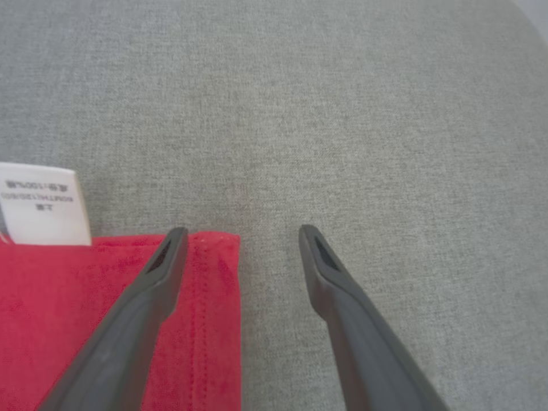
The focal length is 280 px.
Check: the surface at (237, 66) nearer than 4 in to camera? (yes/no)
no
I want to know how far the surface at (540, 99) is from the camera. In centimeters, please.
around 19.9 cm
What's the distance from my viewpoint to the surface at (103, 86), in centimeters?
around 13.0 cm
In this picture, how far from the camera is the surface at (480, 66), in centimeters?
around 19.4 cm
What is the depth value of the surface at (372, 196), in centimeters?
around 13.8 cm
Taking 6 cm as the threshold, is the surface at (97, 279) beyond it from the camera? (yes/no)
yes
